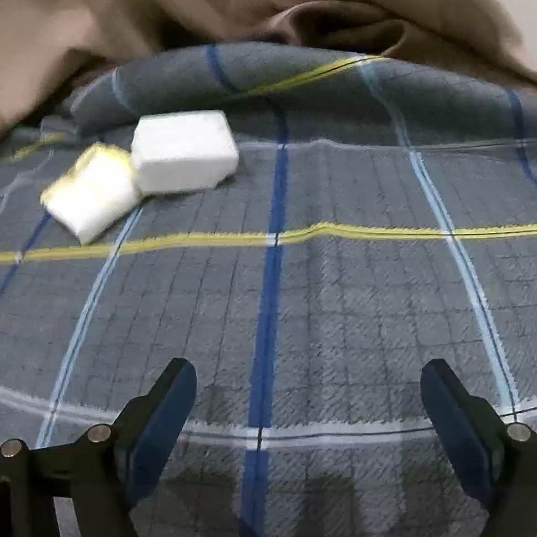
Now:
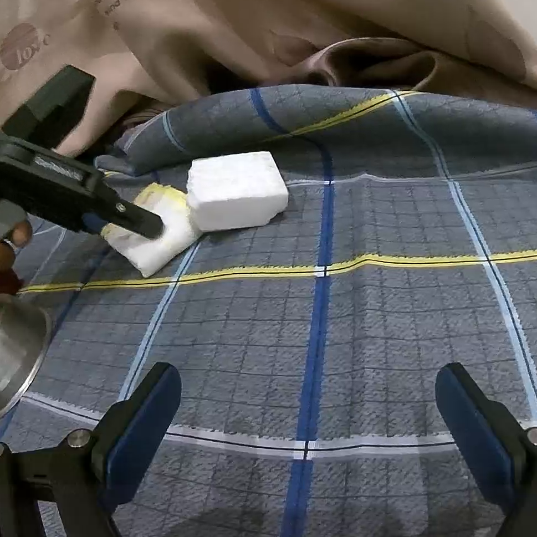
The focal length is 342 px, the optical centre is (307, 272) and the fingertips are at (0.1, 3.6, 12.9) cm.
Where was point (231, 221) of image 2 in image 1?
[176, 183]
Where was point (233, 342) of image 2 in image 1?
[177, 315]
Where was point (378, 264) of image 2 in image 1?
[335, 233]
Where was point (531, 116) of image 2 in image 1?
[502, 92]
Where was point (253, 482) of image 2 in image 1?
[205, 474]
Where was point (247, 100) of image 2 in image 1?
[203, 56]
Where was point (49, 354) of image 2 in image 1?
out of view
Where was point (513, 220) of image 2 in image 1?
[478, 196]
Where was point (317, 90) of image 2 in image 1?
[278, 48]
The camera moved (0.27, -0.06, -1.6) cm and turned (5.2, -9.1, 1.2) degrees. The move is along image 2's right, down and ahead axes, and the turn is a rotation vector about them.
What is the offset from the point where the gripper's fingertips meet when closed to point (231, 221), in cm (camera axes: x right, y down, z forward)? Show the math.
In image 1: (176, 183)
Lens distortion: too large to triangulate
Depth by eye ≈ 24.9 cm
Right of the camera ≈ -5.7 cm
Down from the camera ≈ -3.8 cm
From the fingertips = (right, down, depth) - fingertips = (-5.7, -3.8, 24.9) - (0.1, 3.6, 12.9) = (-5.8, -7.4, 12.0) cm
If I closed now, would that point be between the fingertips? no
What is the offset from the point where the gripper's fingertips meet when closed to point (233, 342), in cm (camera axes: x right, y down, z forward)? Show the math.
In image 1: (177, 315)
Lens distortion: small
Corrected for the turn = (177, 315) rotated by (-5.2, 9.1, -1.2) degrees = (236, 346)
Shift in y = 346 - 342 = 4 px, too small to triangulate
Depth by eye ≈ 18.1 cm
Right of the camera ≈ -4.1 cm
Down from the camera ≈ 3.8 cm
From the fingertips = (right, down, depth) - fingertips = (-4.1, 3.8, 18.1) - (0.1, 3.6, 12.9) = (-4.2, 0.2, 5.2) cm
If I closed now, would that point be between the fingertips? no
